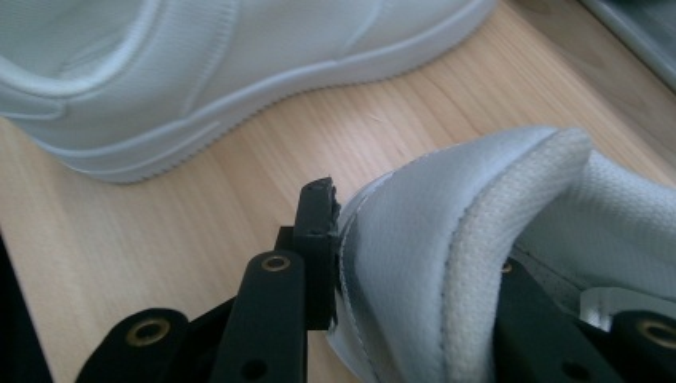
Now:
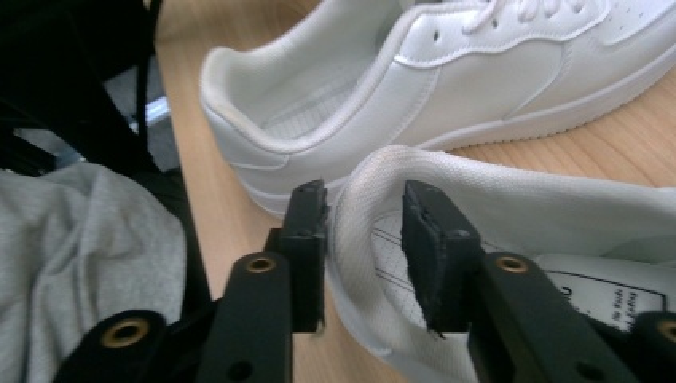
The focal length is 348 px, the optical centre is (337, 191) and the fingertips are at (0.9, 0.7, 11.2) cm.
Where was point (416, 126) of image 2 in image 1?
[232, 65]
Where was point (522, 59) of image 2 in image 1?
out of view
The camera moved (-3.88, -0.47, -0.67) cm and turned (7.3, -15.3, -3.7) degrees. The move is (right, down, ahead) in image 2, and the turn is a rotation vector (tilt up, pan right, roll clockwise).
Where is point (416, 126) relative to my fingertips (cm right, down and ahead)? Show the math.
Match in image 1: (232, 65)
Lens distortion: small
With the camera's turn undone = (232, 65) rotated by (-7.3, 15.3, 3.7) degrees = (336, 114)
Disparity in x = 336 − 416 = -80 px
Pixels from centre = 336 − 337 = -1 px
Depth = (focal length × move right − pixels from centre × move ahead) / disparity = (348 × (-3.88) − (-1) × (-0.67)) / (-80) = (-1350.24 − 0.67) / (-80) = -1350.91 / (-80) = 16.9 cm
Right of the camera = (x − centre x) × depth / focal length = (416 − 337) × 16.9 / 348 = 3.8 cm
Down from the camera = (y − centre y) × depth / focal length = (126 − 191) × 16.9 / 348 = -3.2 cm
Offset = (right, down, depth) − fingertips = (3.8, -3.2, 16.9) − (0.9, 0.7, 11.2) = (2.9, -3.9, 5.7) cm
Between the fingers? no
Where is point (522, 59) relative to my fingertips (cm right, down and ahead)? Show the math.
Match in image 1: out of view, so can't triangulate
Depth by eye ≈ 15.7 cm
Right of the camera = (x − centre x) × depth / focal length = (522 − 337) × 15.7 / 348 = 8.3 cm
Down from the camera = (y − centre y) × depth / focal length = (59 − 191) × 15.7 / 348 = -6.0 cm
Offset = (right, down, depth) − fingertips = (8.3, -6.0, 15.7) − (0.9, 0.7, 11.2) = (7.4, -6.7, 4.5) cm
Between the fingers? no
